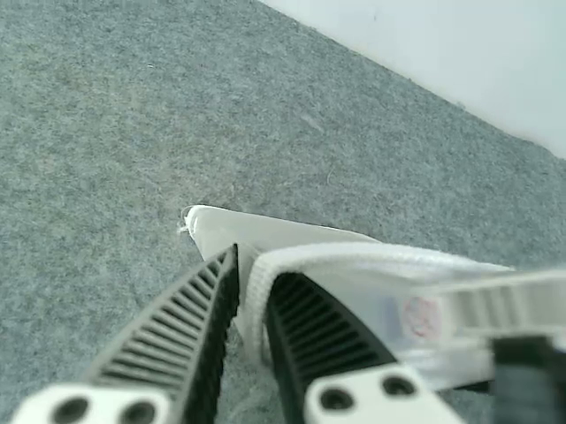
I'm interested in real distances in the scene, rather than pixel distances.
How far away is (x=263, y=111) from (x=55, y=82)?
0.611 feet

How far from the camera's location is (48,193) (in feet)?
0.978

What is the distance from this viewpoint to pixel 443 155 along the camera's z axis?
1.587 feet

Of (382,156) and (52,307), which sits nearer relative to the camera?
(52,307)

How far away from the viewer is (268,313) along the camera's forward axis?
0.381 ft

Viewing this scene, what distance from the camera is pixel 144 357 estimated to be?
0.284ft

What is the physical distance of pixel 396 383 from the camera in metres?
0.079

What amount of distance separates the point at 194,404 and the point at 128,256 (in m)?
0.238

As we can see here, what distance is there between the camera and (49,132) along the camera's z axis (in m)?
0.317

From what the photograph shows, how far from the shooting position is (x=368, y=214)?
16.24 inches

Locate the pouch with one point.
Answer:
[302, 240]

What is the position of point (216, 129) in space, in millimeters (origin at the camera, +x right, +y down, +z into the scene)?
(-61, -83, 376)

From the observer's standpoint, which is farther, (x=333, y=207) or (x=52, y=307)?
(x=333, y=207)

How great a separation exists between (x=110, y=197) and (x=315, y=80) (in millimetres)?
264

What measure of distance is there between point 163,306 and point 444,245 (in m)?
0.395

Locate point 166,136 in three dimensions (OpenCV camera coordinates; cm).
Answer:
(-10.1, -7.1, 35.2)

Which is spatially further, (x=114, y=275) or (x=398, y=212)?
(x=398, y=212)

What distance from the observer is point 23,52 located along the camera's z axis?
33.7cm
